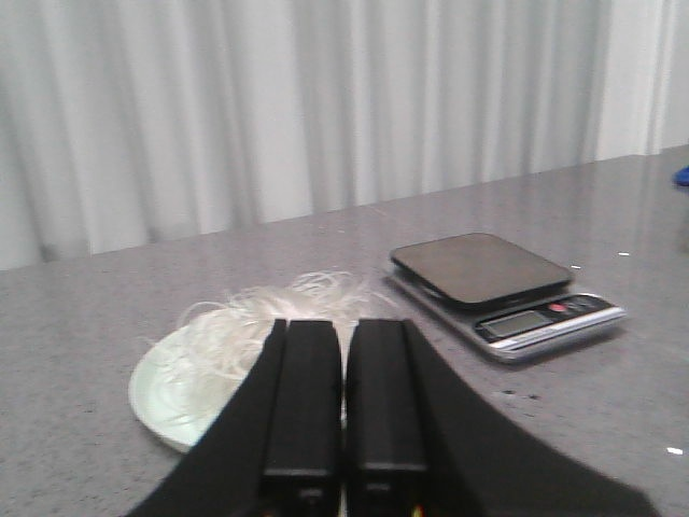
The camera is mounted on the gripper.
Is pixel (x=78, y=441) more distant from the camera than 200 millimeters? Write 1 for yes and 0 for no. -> 1
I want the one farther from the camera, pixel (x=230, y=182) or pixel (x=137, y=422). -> Pixel (x=230, y=182).
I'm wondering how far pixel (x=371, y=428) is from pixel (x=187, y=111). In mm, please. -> 676 millimeters.
